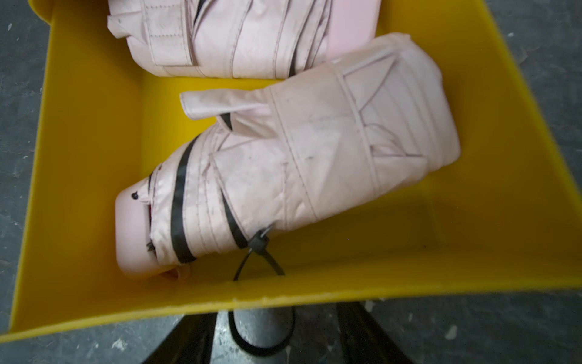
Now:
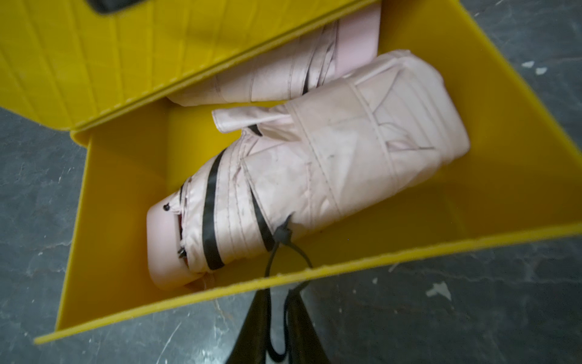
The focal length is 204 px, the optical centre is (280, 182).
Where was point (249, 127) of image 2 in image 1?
moved
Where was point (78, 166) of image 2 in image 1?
hidden
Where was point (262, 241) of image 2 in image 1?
moved
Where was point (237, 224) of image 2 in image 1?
moved
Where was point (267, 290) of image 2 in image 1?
on the gripper
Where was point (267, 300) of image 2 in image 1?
on the gripper
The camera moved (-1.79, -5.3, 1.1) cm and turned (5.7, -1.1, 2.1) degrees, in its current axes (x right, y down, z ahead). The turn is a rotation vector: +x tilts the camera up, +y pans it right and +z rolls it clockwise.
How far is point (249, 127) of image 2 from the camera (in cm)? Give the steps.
Same point in image 1: it moved, so can't triangulate
Depth by eye ≈ 10.6 cm
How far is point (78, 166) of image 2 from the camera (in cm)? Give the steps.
Same point in image 1: hidden, so can't triangulate
Depth by eye ≈ 20.3 cm
